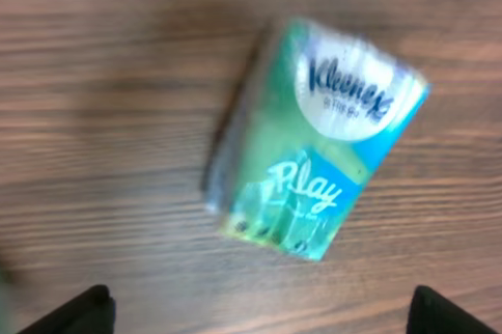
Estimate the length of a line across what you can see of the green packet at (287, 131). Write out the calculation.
Physical size ~ 5.4 cm
Opposite edges: (238, 101), (366, 181)
Apparent size = sqrt((366 - 238)**2 + (181 - 101)**2) = 151 px
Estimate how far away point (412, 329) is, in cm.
8.3
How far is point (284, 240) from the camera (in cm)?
12.1
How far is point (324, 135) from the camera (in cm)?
10.1
